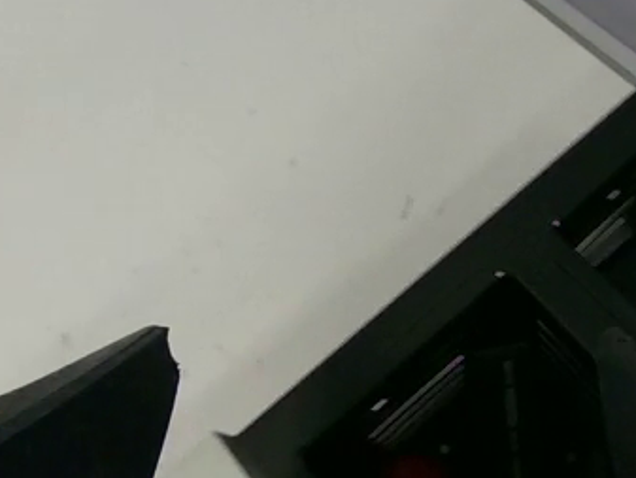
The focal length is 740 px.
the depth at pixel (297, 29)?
I'd say 16.3 in.
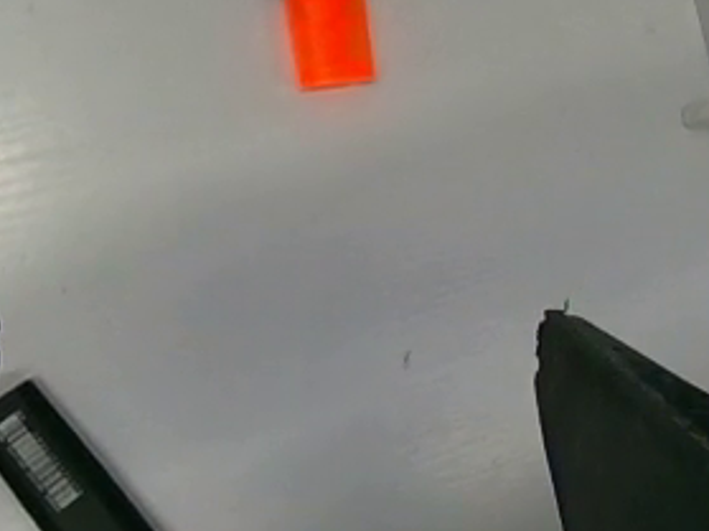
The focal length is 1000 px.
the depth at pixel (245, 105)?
I'd say 12.8 in.
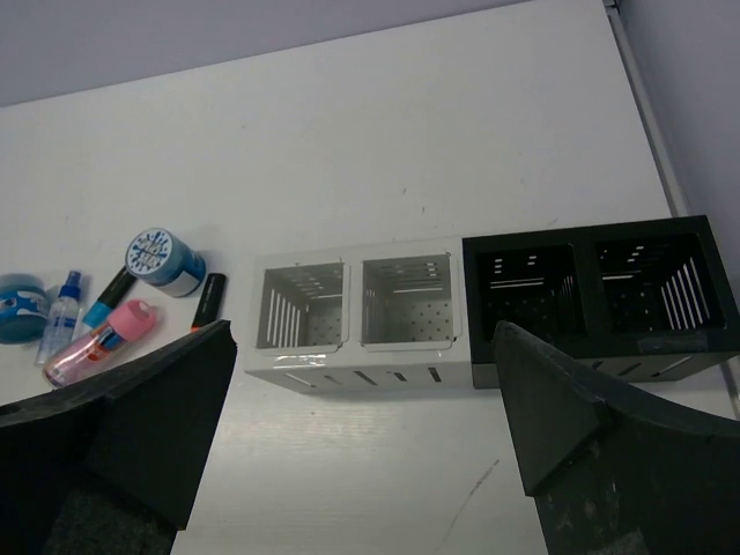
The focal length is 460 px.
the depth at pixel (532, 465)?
I'd say 4.4 in.
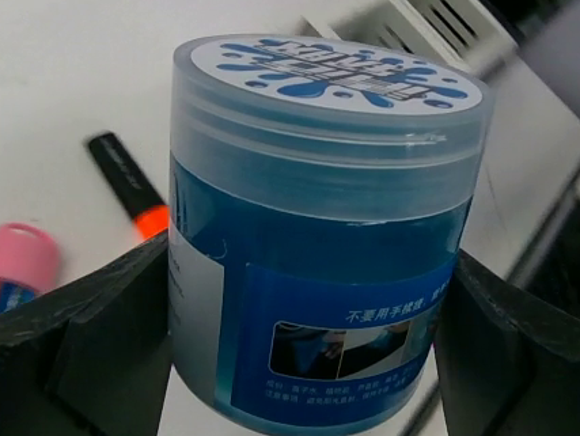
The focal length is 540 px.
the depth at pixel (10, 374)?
I'd say 2.9 in.
